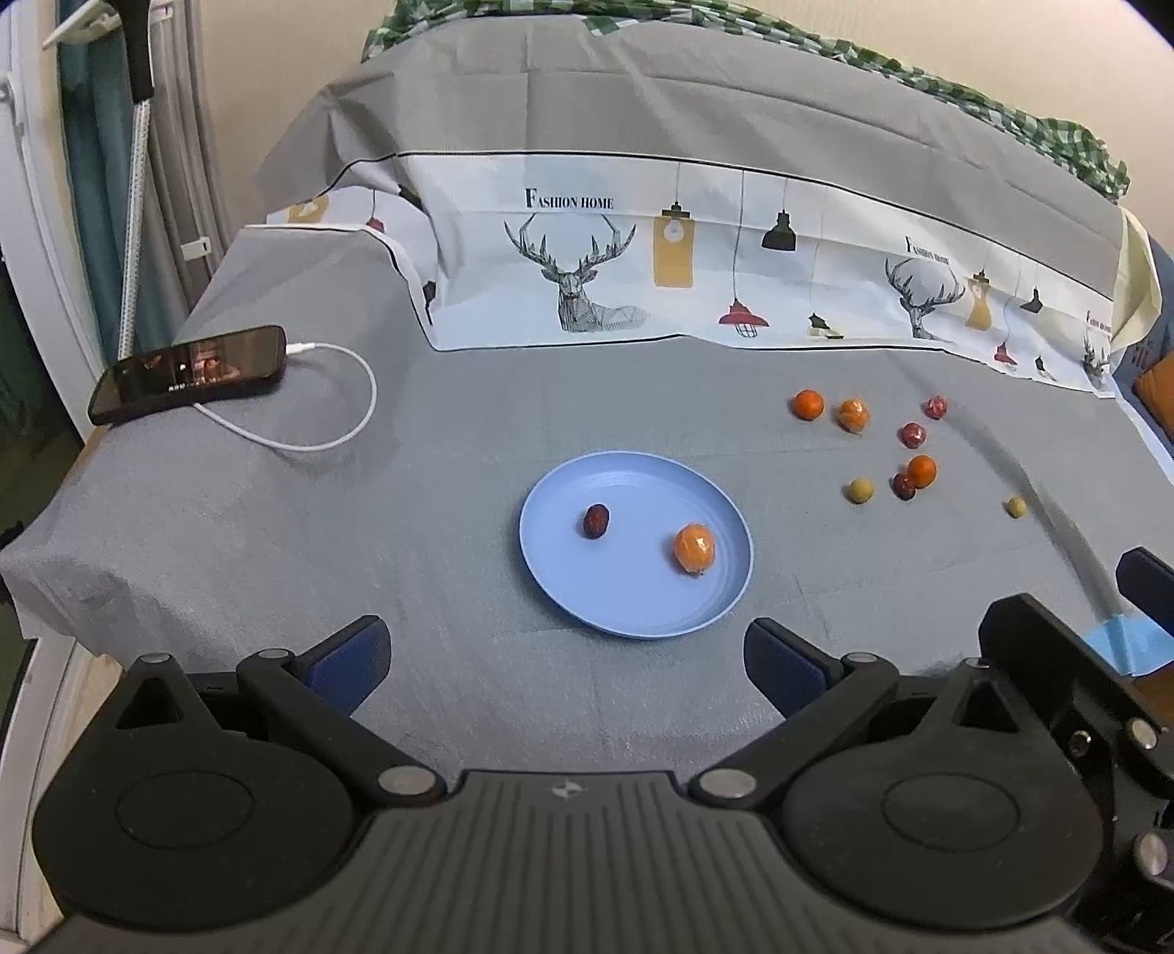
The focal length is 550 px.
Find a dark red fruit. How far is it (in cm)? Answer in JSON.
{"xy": [596, 514], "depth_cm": 46.7}
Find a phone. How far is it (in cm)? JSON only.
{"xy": [242, 362], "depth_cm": 33.4}
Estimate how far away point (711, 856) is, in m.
0.05
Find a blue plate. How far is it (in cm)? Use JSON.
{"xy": [621, 581], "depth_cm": 44.0}
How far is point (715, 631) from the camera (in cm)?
41.4
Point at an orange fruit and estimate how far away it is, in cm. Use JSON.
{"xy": [695, 548], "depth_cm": 44.0}
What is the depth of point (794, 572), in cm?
45.7
